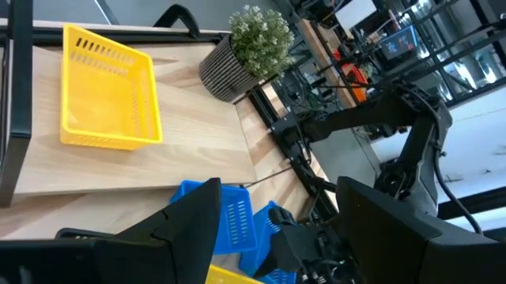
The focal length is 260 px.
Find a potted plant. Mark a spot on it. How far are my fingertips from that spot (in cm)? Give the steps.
Where the fingertips would meet: at (279, 189), depth ~ 11.0 cm
Potted plant: at (248, 57), depth ~ 55.4 cm
Forward = object depth - fingertip depth = 55.4 - 11.0 = 44.4 cm
Right of the fingertips ~ -2.5 cm
Down from the fingertips ~ -20.7 cm
Distance = sqrt(forward**2 + right**2 + down**2) = sqrt(44.4**2 + (-2.5)**2 + (-20.7)**2) = 49.1 cm
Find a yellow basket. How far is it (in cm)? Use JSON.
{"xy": [109, 99], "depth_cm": 37.5}
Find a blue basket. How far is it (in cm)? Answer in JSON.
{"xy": [236, 237], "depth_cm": 48.7}
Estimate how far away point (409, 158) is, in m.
0.371
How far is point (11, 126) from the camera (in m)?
0.170
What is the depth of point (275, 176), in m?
0.715
